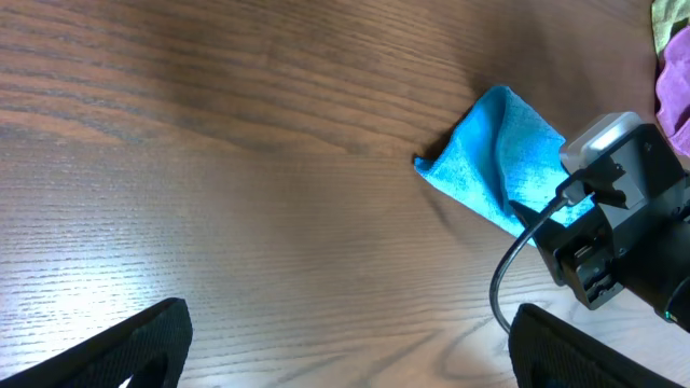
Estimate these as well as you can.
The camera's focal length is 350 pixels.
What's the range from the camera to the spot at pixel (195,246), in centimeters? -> The camera is 24.8 centimeters from the spot at pixel (195,246).
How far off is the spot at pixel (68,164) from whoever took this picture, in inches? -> Maybe 8.3 inches.
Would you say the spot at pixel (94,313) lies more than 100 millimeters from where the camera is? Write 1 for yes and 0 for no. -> 1
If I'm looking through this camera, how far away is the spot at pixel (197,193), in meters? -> Estimated at 0.245 meters.
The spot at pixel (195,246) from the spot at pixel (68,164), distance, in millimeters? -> Looks like 91 millimeters.
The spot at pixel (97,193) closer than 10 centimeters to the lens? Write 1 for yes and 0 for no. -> 0
